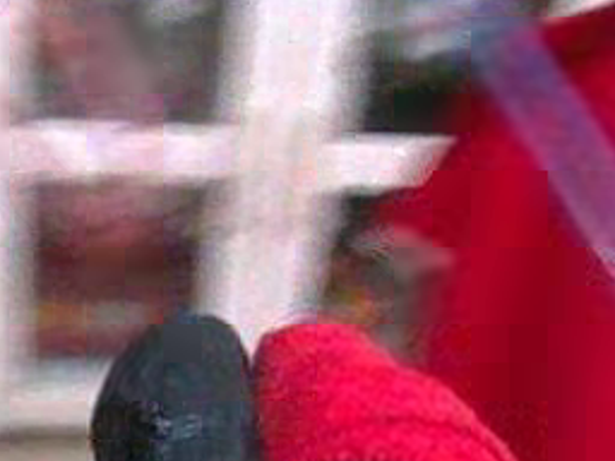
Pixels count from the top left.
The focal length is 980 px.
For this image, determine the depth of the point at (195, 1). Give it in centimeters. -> 101.9 cm
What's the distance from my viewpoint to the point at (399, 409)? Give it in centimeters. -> 7.4 cm
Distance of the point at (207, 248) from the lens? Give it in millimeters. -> 1157 mm
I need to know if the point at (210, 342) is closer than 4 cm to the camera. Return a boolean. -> False
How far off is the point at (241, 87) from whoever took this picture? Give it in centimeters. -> 105.7 cm
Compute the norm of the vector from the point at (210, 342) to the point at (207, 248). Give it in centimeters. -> 108.1 cm
